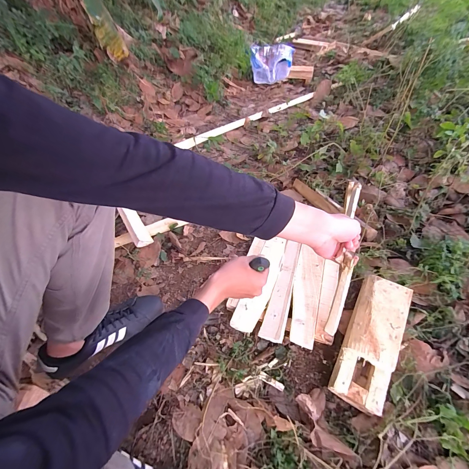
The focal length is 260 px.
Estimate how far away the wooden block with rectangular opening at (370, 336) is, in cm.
54.2
